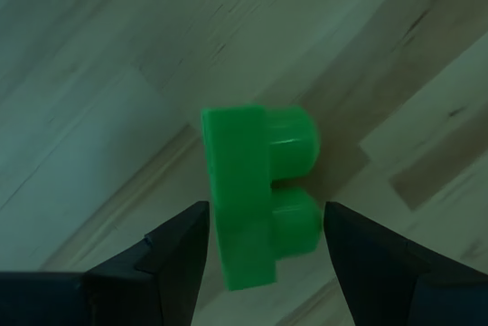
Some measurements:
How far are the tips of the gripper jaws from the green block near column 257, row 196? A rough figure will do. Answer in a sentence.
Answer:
The gap from the gripper tips to the green block near column 257, row 196 is around 15 millimeters.
